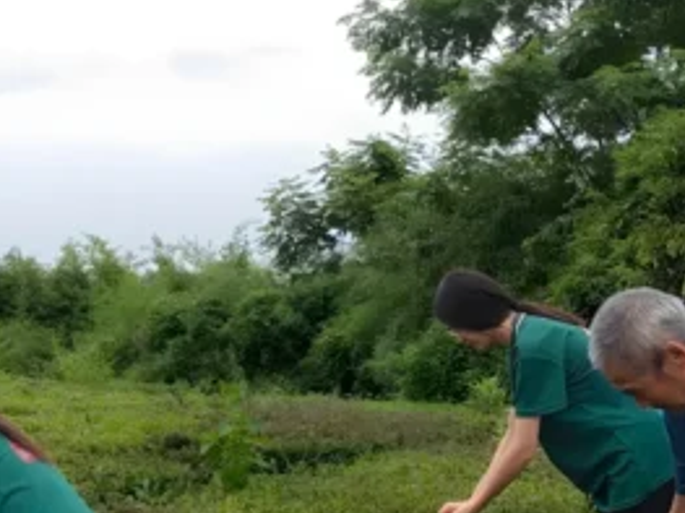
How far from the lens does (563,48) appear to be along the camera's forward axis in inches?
566

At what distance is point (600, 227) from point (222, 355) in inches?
295

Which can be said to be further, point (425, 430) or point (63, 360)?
point (63, 360)

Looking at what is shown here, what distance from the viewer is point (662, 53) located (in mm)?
14111

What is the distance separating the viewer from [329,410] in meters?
9.81

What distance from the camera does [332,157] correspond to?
19141 mm

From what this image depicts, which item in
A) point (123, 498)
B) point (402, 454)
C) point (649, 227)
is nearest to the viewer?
point (123, 498)

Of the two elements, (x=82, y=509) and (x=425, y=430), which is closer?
(x=82, y=509)

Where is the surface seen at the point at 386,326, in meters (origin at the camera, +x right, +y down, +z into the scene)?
(0.60, 0.97, 16.01)

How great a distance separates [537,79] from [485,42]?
215 cm

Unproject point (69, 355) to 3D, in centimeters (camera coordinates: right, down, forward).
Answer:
(-445, 161, 1882)

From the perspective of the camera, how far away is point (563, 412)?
4.36 meters

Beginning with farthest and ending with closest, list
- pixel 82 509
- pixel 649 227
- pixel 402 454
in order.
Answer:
pixel 649 227, pixel 402 454, pixel 82 509

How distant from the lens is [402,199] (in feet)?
52.9

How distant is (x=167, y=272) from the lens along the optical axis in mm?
20619

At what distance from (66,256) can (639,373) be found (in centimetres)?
2047

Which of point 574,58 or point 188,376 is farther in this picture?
point 188,376

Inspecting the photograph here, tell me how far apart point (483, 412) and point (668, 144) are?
395 cm

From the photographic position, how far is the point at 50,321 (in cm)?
2208

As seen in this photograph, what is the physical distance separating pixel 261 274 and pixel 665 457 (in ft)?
49.9

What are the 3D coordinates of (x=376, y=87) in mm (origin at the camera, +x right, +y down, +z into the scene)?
(465, -2352, 16390)

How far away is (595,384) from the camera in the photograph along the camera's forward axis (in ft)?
14.3

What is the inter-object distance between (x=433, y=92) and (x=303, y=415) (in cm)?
788
